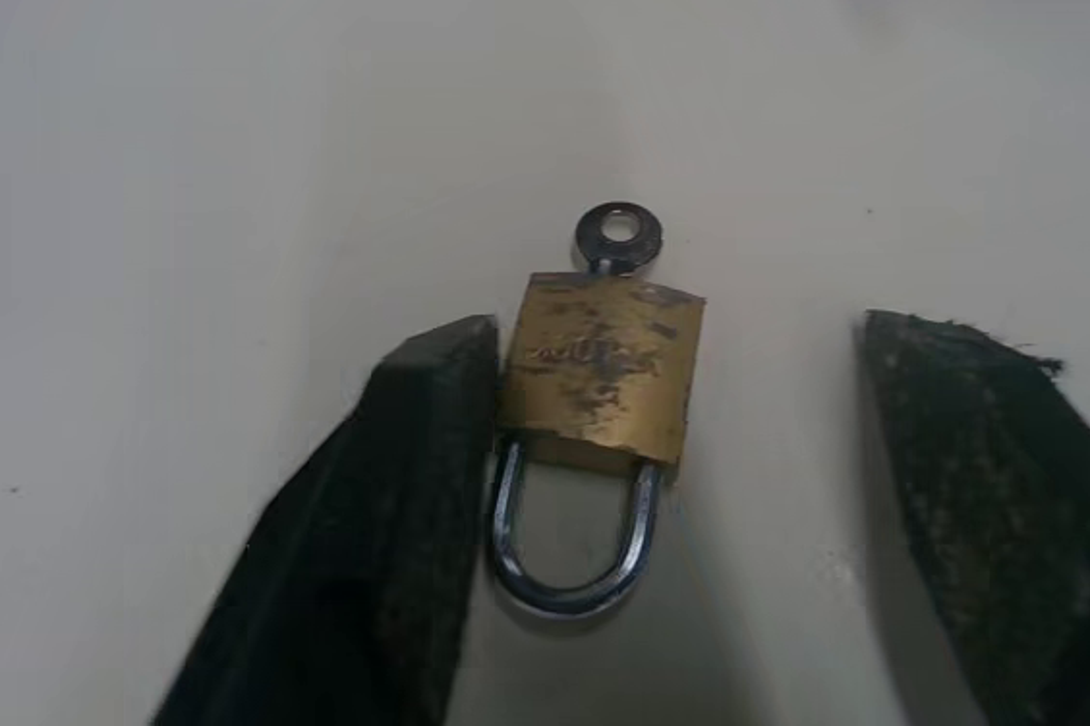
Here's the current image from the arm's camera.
Input: Say the depth of the padlock. Report lengths in cm. Format: JSON
Output: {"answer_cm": 9.4}
Input: How big is the padlock along its longest side? Report lengths in cm. Format: JSON
Output: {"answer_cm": 5.6}
Input: width of the padlock? Report lengths in cm. Format: JSON
Output: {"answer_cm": 2.3}
